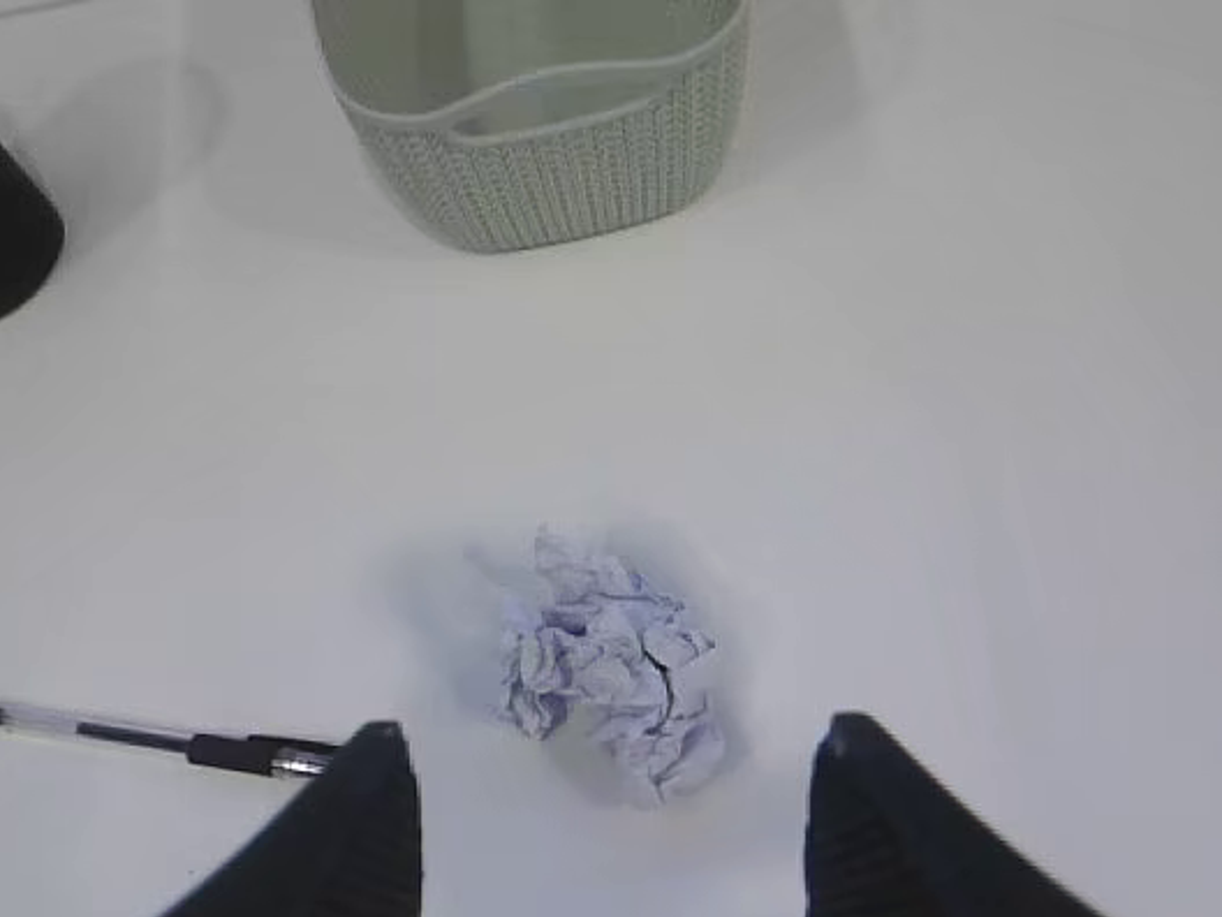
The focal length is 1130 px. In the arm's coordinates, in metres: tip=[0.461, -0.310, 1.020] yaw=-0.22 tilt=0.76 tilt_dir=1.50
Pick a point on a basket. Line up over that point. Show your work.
Basket: at (545, 163)
Where the gripper would land: (695, 844)
Error right in the picture: about -0.044 m
Error up in the picture: about 0.229 m
Picture right, in the arm's axes = (cos(yaw), sin(yaw)) = (cos(-0.22), sin(-0.22)) = (0.976, -0.218)
Picture up, in the arm's axes = (-sin(yaw), cos(yaw)) = (0.218, 0.976)
Move = error right * picture right + error up * picture up = -0.044 * (0.976, -0.218) + 0.229 * (0.218, 0.976) = (0.007, 0.233) m
Goal = tip + move = (0.461, -0.310) + (0.007, 0.233) = (0.468, -0.077) m
Length of the move = sqrt(0.007^2 + 0.233^2) = 0.233 m
Lined up before moving (within 0.02 m)? 0.233 >= 0.02, so no
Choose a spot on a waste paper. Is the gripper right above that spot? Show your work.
Waste paper: at (607, 661)
Where the gripper would land: (695, 844)
Error right in the picture: about -0.024 m
Error up in the picture: about 0.051 m
Picture right, in the arm's axes = (cos(yaw), sin(yaw)) = (cos(-0.22), sin(-0.22)) = (0.976, -0.218)
Picture up, in the arm's axes = (-sin(yaw), cos(yaw)) = (0.218, 0.976)
Move = error right * picture right + error up * picture up = -0.024 * (0.976, -0.218) + 0.051 * (0.218, 0.976) = (-0.012, 0.055) m
Goal = tip + move = (0.461, -0.310) + (-0.012, 0.055) = (0.449, -0.255) m
Length of the move = sqrt((-0.012)^2 + 0.055^2) = 0.056 m
Lined up (within 0.02 m)? 0.056 >= 0.02, so no
